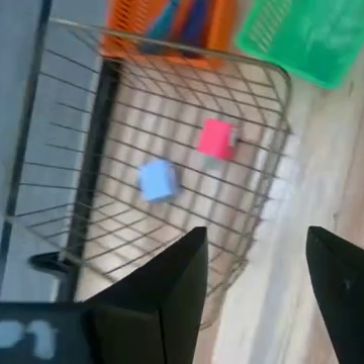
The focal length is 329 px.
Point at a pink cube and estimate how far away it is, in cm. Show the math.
Position in the image: (215, 138)
Edge pixels: (212, 157), (222, 121)
Size in the image = sqrt((222 - 212)**2 + (157 - 121)**2) = 37 px
Actual size ~ 4.0 cm
Distance from the camera = focal length * actual size / size in the image = 329 * 4.0 / 37 = 35.6 cm
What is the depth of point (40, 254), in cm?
48.5
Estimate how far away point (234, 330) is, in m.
0.379
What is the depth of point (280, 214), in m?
0.363
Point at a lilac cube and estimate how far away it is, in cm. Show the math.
Position in the image: (158, 180)
Edge pixels: (153, 158), (160, 200)
Size in the image = sqrt((160 - 153)**2 + (200 - 158)**2) = 43 px
Actual size ~ 5.2 cm
Distance from the camera = focal length * actual size / size in the image = 329 * 5.2 / 43 = 39.8 cm
